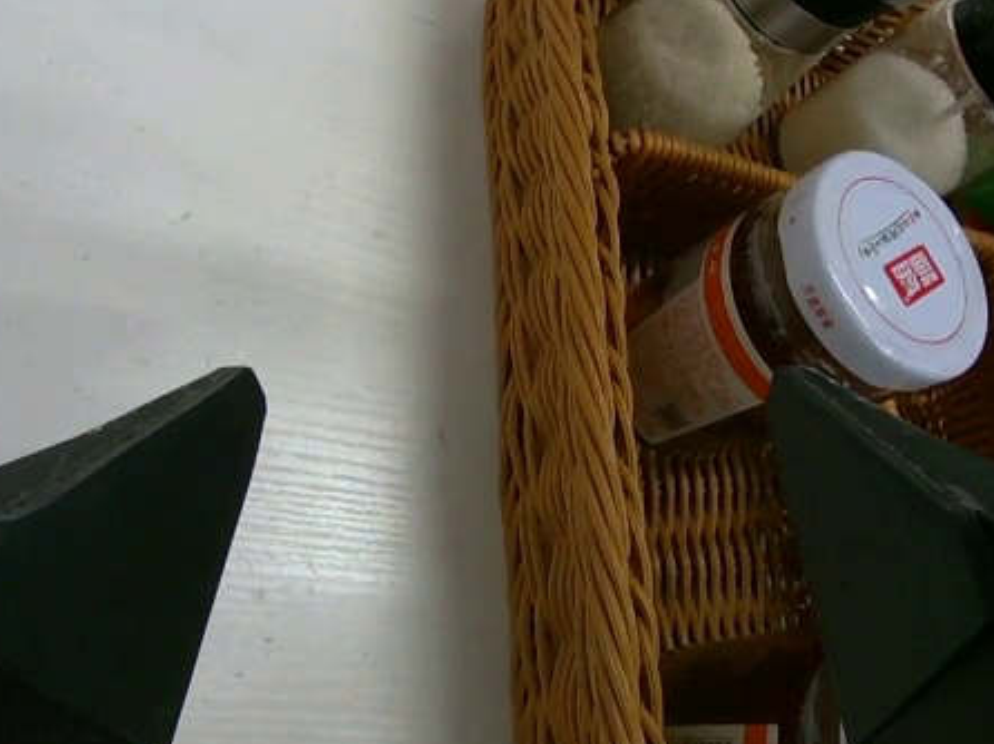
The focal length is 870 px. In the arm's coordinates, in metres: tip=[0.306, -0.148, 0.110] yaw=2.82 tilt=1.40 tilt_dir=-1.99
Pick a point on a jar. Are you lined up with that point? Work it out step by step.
Jar: pixel (850, 277)
Spot straight below the gripper: (330, 511)
Error right in the image ~ 0.083 m
Error up in the image ~ 0.041 m
Image right, in the arm's axes = (cos(yaw), sin(yaw)) = (cos(2.82), sin(2.82)) = (-0.949, 0.316)
Image up, in the arm's axes = (-sin(yaw), cos(yaw)) = (-0.316, -0.949)
Move = error right * image right + error up * image up = 0.083 * (-0.949, 0.316) + 0.041 * (-0.316, -0.949) = (-0.092, -0.013) m
New position = tip + move = (0.306, -0.148) + (-0.092, -0.013) = (0.214, -0.161) m
Distance to move = sqrt((-0.092)**2 + (-0.013)**2) = 0.093 m
Lined up (within 0.02 m)? 0.093 >= 0.02, so no
